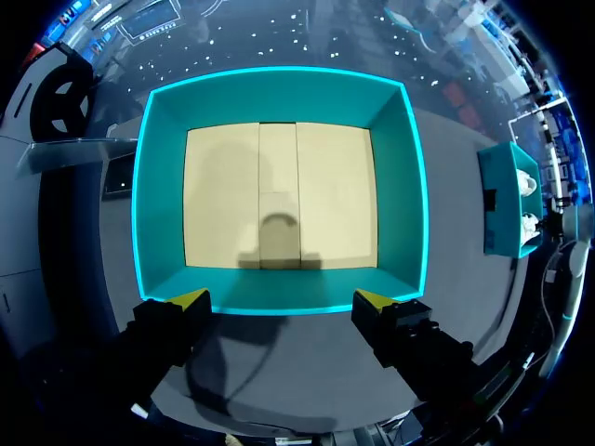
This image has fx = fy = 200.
Estimate depth: the point at (360,168). I need it in millimetres. Answer in JSON.
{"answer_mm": 334}
From the camera, how far is the point at (335,85)? I need it in millimetres. Answer in JSON.
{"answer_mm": 222}
please estimate depth for the point at (435,213)
I need it in millimetres. Answer in JSON.
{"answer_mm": 347}
How much distance lies between the point at (360,168) and the point at (335,85), point to point? I need it in millimetres. Answer in JSON.
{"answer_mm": 159}
Estimate the distance between the camera and the point at (332,220). I need it in millimetres. Answer in JSON.
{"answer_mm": 334}
What's the distance between the point at (244,301) and the point at (435,213)? I need it in millimetres. Answer in JSON.
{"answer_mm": 410}
Give the depth of the point at (416,229) relative to the camera. I need it in millimetres. Answer in JSON.
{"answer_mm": 219}
Range to the point at (394,87)? I need it in millimetres. Answer in JSON.
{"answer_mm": 204}
